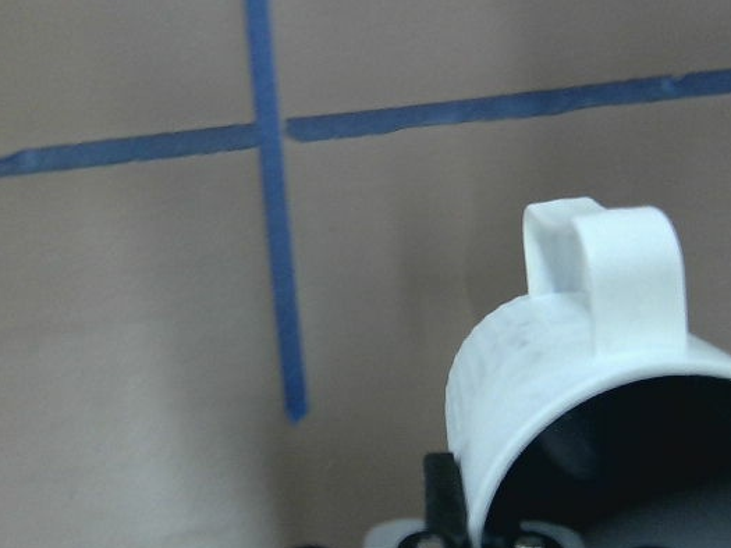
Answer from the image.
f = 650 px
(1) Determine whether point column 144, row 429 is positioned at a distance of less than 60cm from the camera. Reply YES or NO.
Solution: YES
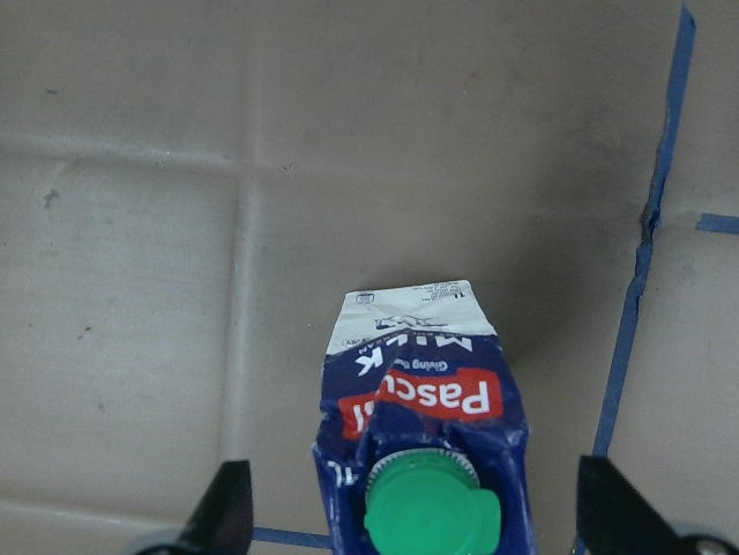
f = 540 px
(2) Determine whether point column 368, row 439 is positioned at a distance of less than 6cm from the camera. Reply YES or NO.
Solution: NO
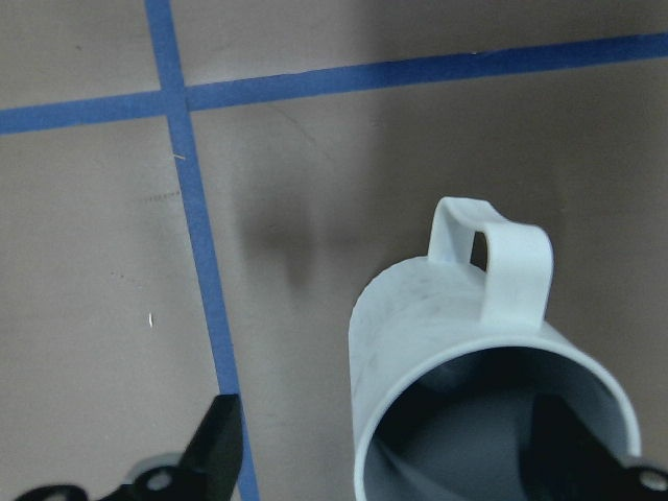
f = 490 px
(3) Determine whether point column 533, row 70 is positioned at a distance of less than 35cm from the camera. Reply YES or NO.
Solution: YES
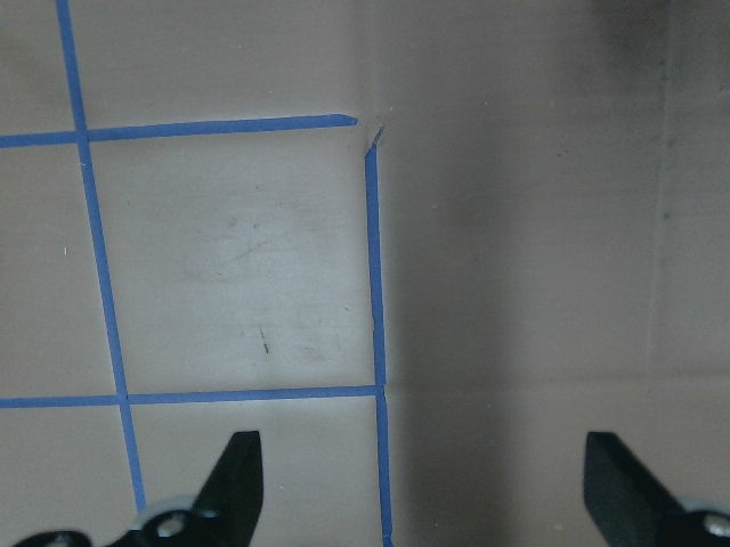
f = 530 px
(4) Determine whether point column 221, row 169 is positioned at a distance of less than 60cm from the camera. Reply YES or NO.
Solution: YES
